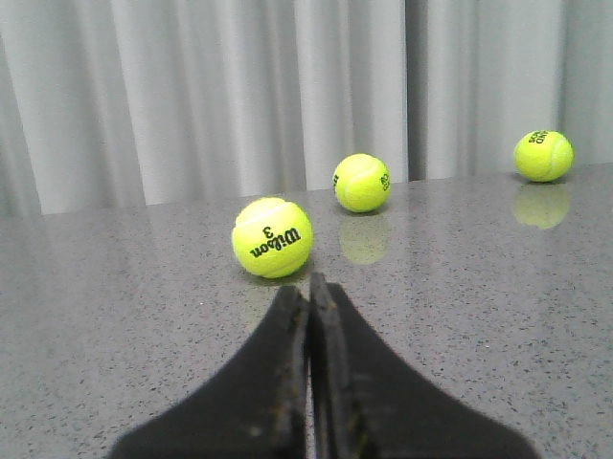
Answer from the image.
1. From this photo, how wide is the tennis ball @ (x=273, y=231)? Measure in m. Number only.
0.063
